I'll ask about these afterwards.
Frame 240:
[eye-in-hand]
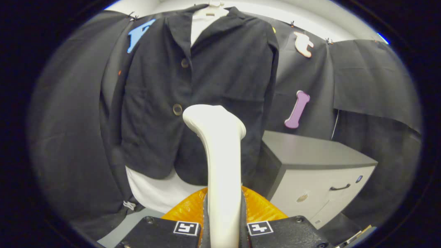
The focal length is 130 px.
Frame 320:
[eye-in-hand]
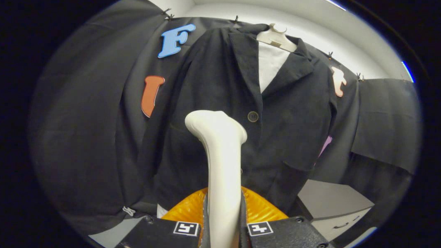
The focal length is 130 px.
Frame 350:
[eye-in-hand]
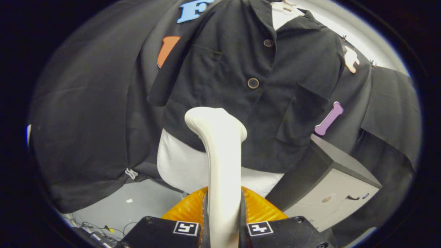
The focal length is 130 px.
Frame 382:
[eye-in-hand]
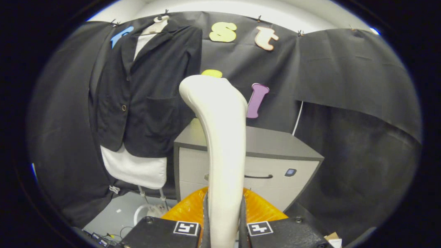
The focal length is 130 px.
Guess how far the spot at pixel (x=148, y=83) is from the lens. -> approximately 0.386 m
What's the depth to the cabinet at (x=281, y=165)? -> approximately 0.376 m
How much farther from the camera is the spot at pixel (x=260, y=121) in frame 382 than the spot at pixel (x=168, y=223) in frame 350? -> 0.956 m
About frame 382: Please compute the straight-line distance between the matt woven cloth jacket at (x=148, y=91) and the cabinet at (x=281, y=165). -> approximately 0.521 m
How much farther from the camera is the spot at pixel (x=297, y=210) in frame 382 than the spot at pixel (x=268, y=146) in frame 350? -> 0.397 m
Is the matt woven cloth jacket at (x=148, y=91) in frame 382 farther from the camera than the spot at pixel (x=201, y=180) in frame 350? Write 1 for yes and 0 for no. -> 1
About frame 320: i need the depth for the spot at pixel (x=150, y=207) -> approximately 0.882 m
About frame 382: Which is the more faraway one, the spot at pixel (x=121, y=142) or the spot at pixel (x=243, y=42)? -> the spot at pixel (x=243, y=42)
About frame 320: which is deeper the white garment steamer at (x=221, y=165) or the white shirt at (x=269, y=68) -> the white shirt
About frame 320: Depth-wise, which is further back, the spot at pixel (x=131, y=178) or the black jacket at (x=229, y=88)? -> the spot at pixel (x=131, y=178)
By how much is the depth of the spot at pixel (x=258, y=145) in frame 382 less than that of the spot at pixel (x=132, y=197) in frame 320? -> 0.376 m
